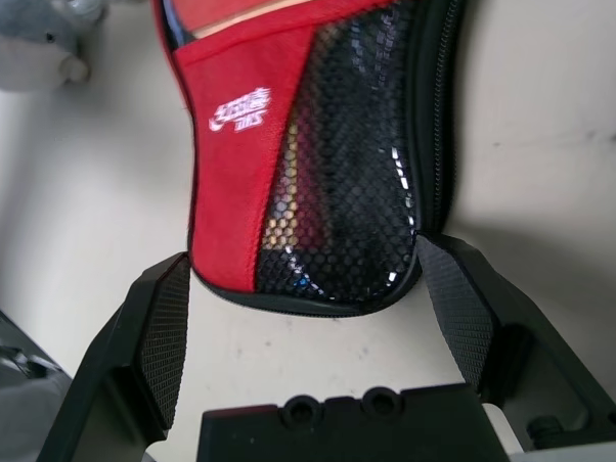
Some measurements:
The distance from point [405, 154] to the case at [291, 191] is 2 inches.
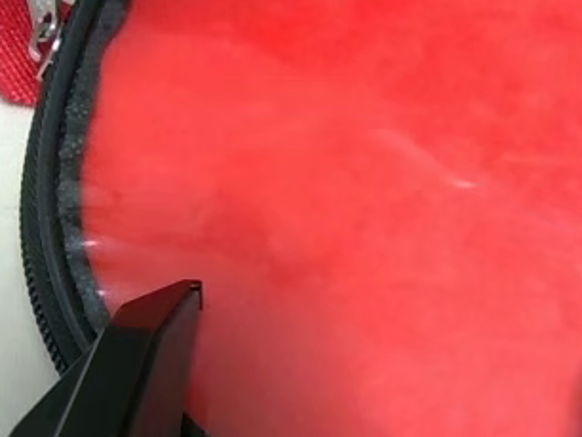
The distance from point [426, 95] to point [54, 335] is 3 inches.
